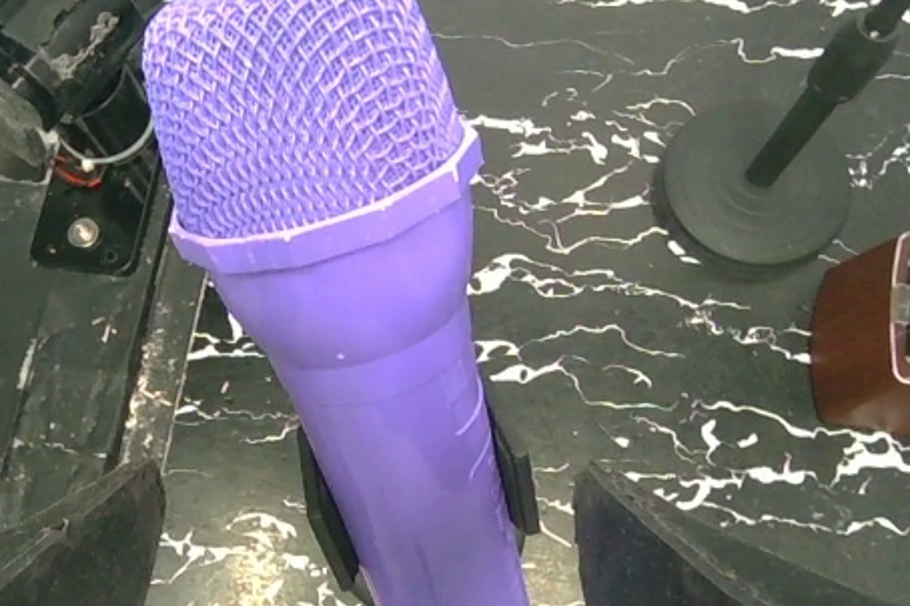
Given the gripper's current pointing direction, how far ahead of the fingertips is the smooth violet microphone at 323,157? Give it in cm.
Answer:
0.7 centimeters
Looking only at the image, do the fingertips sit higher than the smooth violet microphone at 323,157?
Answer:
no
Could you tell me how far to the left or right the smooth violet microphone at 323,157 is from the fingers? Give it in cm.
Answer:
0.5 centimeters left
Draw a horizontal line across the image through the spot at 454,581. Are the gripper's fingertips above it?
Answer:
yes
